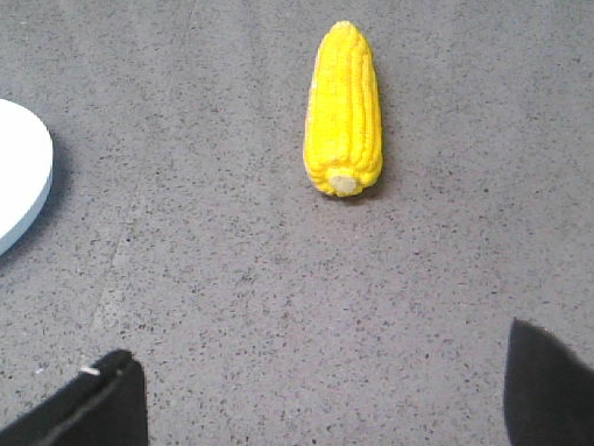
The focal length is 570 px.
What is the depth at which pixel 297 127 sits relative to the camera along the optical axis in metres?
0.429

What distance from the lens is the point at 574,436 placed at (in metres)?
0.088

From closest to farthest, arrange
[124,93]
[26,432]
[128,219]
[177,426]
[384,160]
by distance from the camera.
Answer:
[26,432]
[177,426]
[128,219]
[384,160]
[124,93]

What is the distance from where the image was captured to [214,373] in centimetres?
30.3

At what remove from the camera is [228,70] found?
0.481 meters

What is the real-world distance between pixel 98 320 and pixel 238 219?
10.3 centimetres

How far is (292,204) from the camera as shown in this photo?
37.9 centimetres

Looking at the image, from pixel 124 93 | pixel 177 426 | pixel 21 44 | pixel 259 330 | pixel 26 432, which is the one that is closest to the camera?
pixel 26 432

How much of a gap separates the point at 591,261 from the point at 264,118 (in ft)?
0.806

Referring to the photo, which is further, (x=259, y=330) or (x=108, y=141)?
(x=108, y=141)

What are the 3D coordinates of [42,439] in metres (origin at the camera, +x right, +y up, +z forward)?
(-0.036, -0.030, 0.082)

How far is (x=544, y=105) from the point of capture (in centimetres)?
43.0

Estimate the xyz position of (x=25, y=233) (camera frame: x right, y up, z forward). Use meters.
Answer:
(-0.173, -0.007, 0.375)

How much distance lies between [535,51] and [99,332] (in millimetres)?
399

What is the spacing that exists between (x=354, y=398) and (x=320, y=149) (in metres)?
0.151

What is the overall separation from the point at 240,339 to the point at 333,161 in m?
0.120

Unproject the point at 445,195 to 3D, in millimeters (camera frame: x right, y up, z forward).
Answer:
(98, 18, 376)

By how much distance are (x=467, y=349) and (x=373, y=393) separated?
57 mm

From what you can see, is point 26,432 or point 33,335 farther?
point 33,335

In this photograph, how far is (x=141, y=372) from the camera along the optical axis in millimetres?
116

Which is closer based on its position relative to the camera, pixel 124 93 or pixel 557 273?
pixel 557 273

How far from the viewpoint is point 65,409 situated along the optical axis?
0.296 feet

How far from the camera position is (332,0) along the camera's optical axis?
54.7 centimetres
